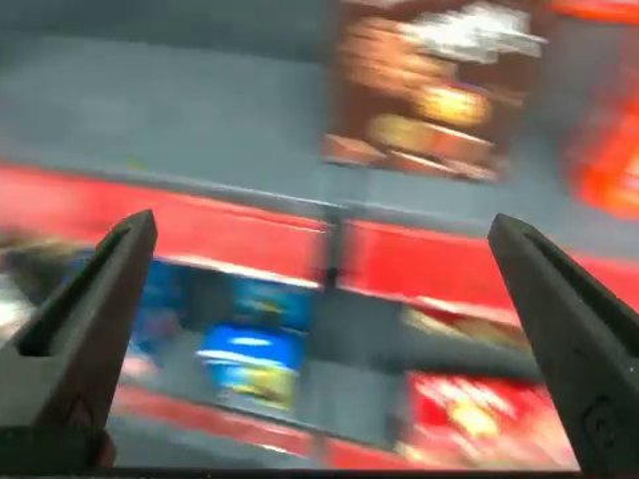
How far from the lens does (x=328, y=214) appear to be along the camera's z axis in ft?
0.756

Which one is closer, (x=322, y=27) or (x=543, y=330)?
(x=543, y=330)

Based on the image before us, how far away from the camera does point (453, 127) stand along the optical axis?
21.9 cm

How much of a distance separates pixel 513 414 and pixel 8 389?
49.6 centimetres

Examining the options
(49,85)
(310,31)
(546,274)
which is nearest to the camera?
(546,274)

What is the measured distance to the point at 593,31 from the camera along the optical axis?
0.347 metres

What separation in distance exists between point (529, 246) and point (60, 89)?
321 mm

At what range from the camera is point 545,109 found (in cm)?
28.7

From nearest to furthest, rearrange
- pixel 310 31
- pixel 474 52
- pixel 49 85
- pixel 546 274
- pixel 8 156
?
pixel 546 274
pixel 474 52
pixel 8 156
pixel 49 85
pixel 310 31

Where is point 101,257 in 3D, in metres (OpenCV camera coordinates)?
(-0.049, 0.004, 0.096)

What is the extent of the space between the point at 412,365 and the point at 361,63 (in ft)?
1.591

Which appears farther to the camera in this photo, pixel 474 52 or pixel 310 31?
pixel 310 31

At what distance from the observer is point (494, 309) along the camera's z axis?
9.17 inches

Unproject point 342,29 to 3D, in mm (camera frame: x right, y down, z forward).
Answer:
(10, -92, 192)

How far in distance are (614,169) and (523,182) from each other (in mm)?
42

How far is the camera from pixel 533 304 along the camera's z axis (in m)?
0.105

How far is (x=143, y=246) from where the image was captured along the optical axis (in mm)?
108

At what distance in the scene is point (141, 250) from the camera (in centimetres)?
10.7

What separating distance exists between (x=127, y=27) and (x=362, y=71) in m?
0.255

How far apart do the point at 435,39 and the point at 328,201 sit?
91 millimetres

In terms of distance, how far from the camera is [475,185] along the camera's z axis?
242 mm

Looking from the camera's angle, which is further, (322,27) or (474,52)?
(322,27)

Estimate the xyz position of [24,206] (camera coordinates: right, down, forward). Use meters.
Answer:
(-0.183, -0.020, 0.257)
